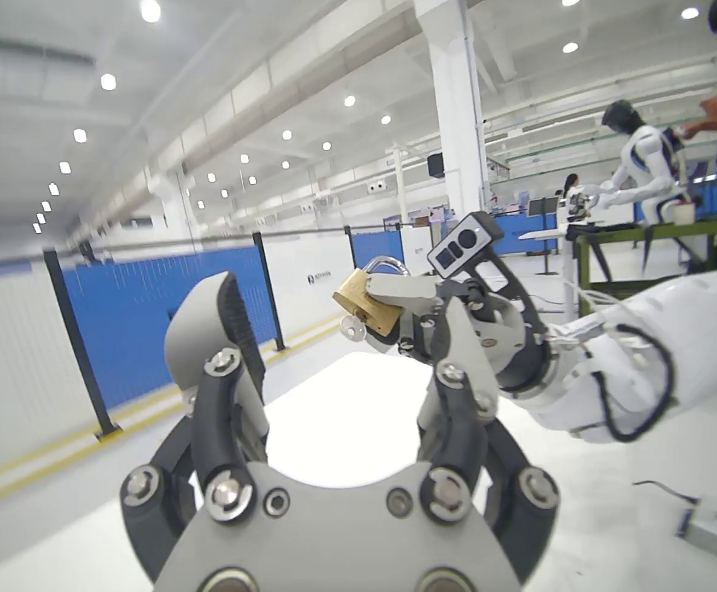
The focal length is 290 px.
Between the key seen at (352, 328) and the spot at pixel (502, 139), the one closer to the camera is the key seen at (352, 328).
Of the spot at pixel (202, 176) and the spot at pixel (297, 272), the one nearer the lens is the spot at pixel (297, 272).
The nearer to the camera, of the spot at pixel (321, 351) and the spot at pixel (420, 209), is the spot at pixel (321, 351).
The 3D distance between the key seen at (352, 328) and the spot at pixel (297, 272) comes to 2.9 m.
Measured in 3D, the distance from the spot at pixel (321, 351) to the spot at pixel (420, 209) is 4.7 m.
From where the picture was taken, the spot at pixel (80, 196) is about 5.8 m away.
